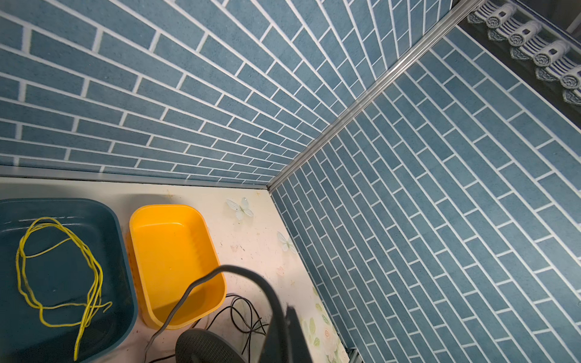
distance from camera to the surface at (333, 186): 844 mm
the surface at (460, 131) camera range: 608 mm
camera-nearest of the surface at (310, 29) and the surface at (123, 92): The surface at (123, 92)
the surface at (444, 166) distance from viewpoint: 628 mm
